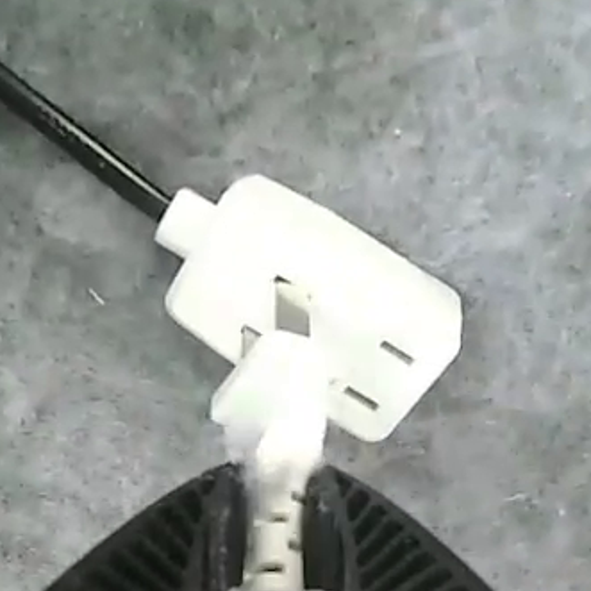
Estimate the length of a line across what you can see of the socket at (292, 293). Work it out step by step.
Real size ≈ 5.8 cm
Opposite edges: (163, 217), (437, 379)
Apparent size = sqrt((437 - 163)^2 + (379 - 217)^2) = 318 px
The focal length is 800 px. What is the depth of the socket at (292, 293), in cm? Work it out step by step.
Distance from the camera = focal length * real size / apparent size = 800 * 5.8 / 318 = 14.6 cm
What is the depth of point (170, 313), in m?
0.165
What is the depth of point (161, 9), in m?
0.138
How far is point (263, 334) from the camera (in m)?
0.142
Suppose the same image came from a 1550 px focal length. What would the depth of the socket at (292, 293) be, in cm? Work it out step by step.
Distance from the camera = focal length * real size / apparent size = 1550 * 5.8 / 318 = 28.3 cm
